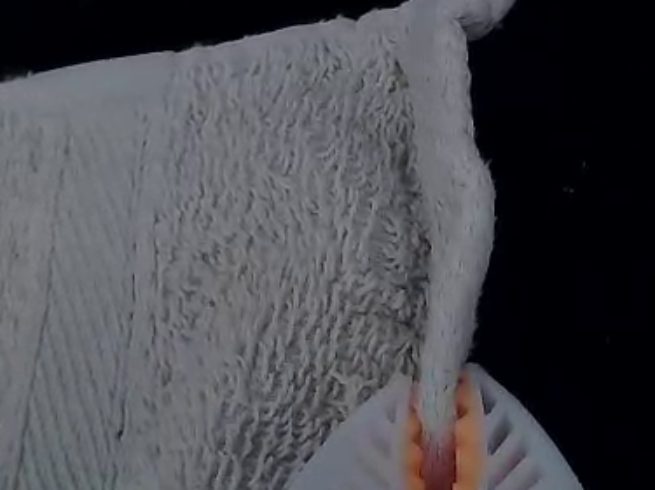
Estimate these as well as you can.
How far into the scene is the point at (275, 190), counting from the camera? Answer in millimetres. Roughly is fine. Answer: 131 mm
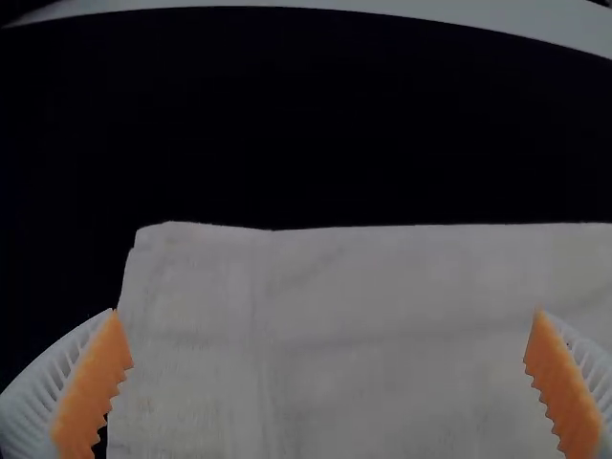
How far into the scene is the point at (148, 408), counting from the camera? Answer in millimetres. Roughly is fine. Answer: 244 mm
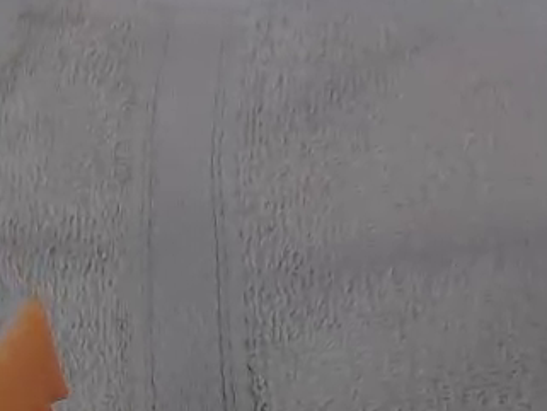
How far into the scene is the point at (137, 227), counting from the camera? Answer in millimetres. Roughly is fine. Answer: 212 mm
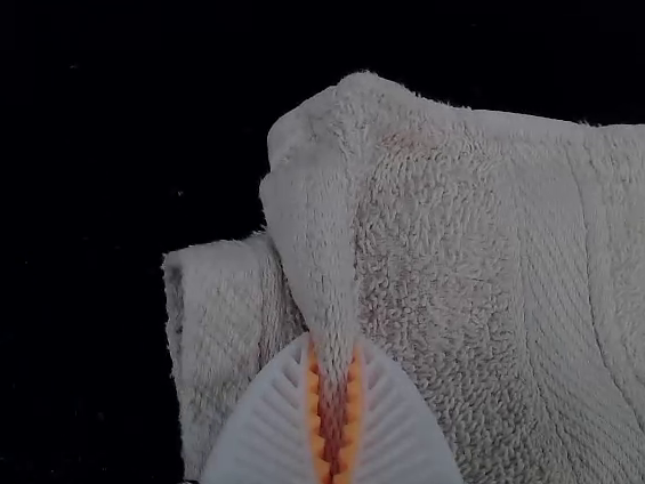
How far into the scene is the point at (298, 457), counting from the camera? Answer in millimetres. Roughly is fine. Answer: 101 mm
